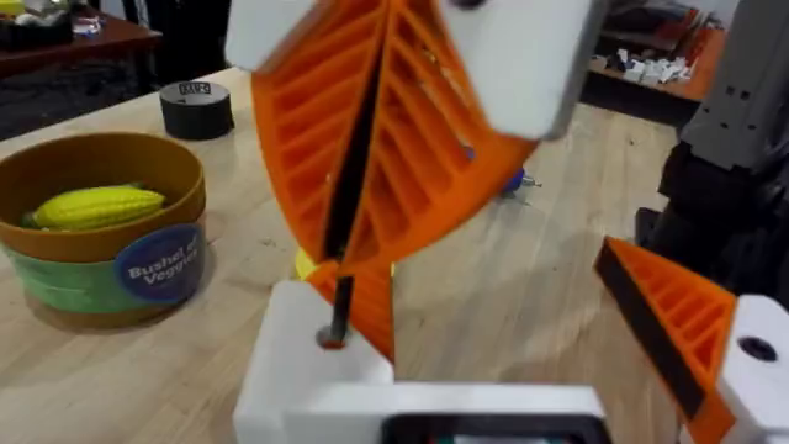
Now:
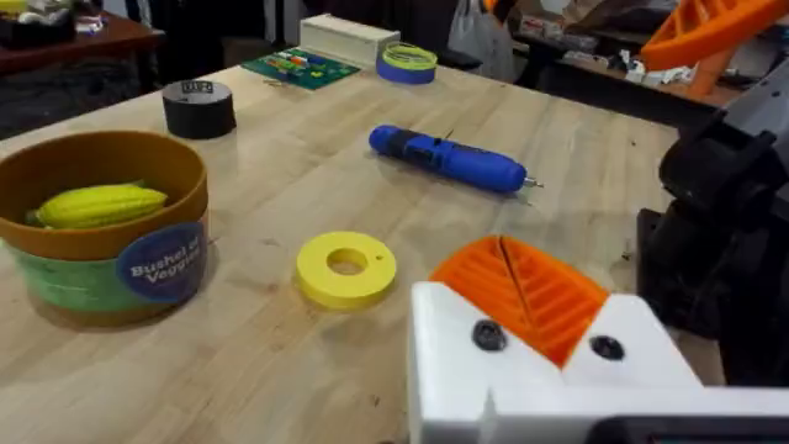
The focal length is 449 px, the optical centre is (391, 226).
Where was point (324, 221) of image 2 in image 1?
hidden
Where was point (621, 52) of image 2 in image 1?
[619, 51]
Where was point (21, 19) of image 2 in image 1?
[18, 20]
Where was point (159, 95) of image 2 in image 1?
[157, 96]
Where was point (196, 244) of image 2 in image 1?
[194, 245]
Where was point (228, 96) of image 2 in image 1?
[226, 97]
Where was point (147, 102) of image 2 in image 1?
[145, 103]
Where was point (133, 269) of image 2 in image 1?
[131, 271]
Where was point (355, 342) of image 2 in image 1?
hidden
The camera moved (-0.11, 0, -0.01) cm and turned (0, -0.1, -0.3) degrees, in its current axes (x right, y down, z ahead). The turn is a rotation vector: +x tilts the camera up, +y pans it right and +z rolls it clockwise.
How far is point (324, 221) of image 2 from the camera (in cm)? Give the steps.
Same point in image 1: hidden, so can't triangulate
Depth by eye ≈ 47.2 cm
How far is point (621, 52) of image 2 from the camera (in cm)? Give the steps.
Same point in image 1: (619, 51)
Lens distortion: small
Corrected for the turn = (619, 51) rotated by (0, 0.1, 0.3) degrees = (621, 52)
Parallax in x = 621 − 621 = 0 px, too small to triangulate
Depth by eye ≈ 159.1 cm
